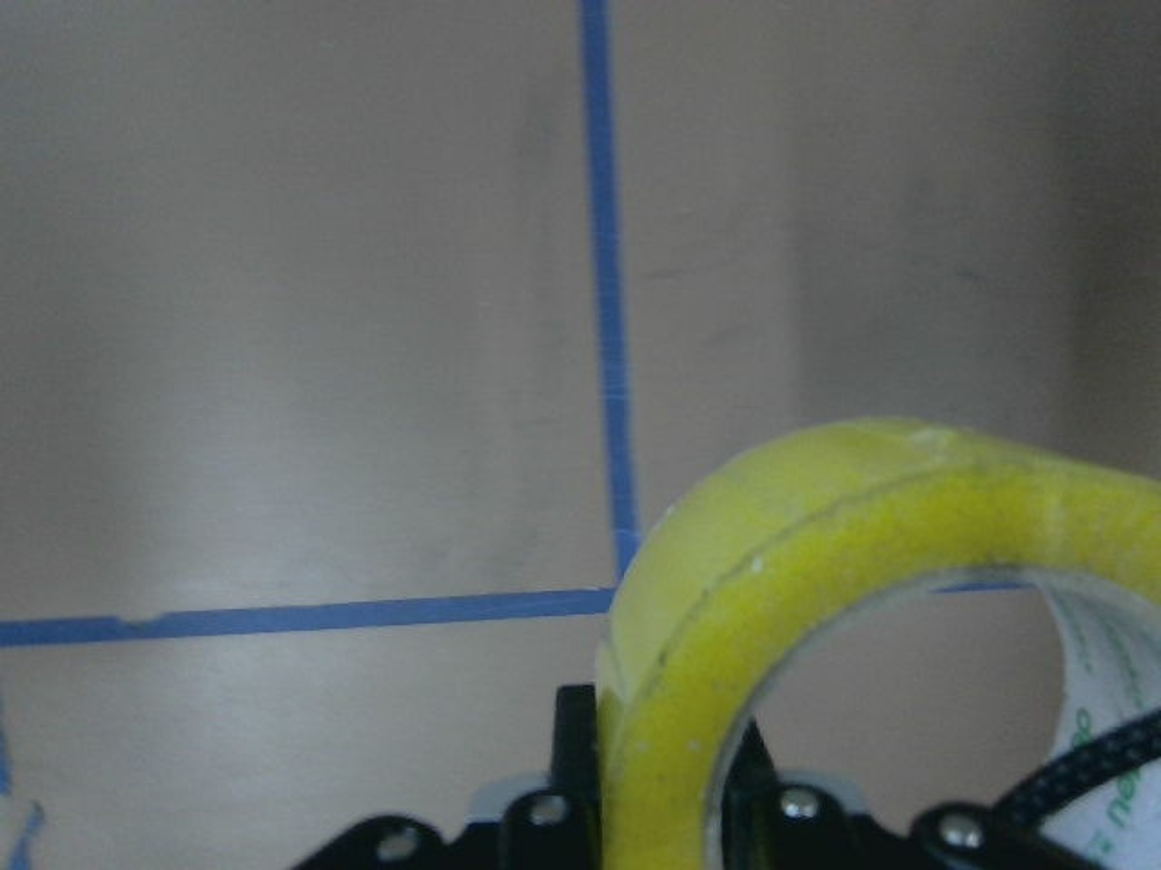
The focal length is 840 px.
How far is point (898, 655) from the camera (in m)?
0.325
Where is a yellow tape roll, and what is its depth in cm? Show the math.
Location: (828, 517)
Endpoints: (601, 735), (1065, 461)
Size in pixels = sqrt((1065 - 601)^2 + (735 - 461)^2) = 539 px
Real size: about 8.1 cm
Depth = focal length * real size / size in pixels = 840 * 8.1 / 539 = 12.6 cm
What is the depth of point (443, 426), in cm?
30.4
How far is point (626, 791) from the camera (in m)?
0.125
